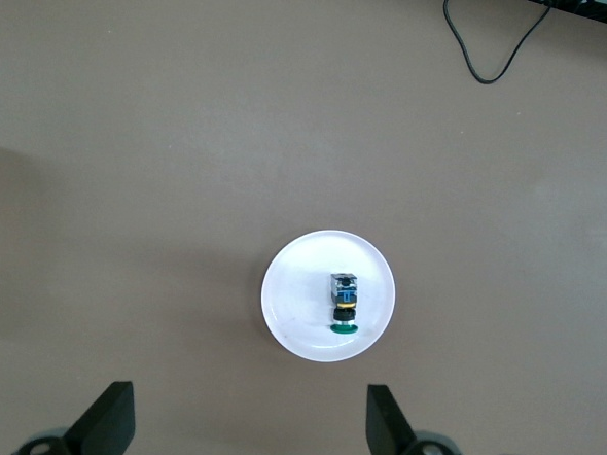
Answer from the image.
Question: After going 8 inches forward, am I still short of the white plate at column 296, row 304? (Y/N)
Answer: Y.

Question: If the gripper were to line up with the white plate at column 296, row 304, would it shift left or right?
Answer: Right.

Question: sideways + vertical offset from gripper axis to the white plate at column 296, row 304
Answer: 1.5 inches right; 2.5 inches down.

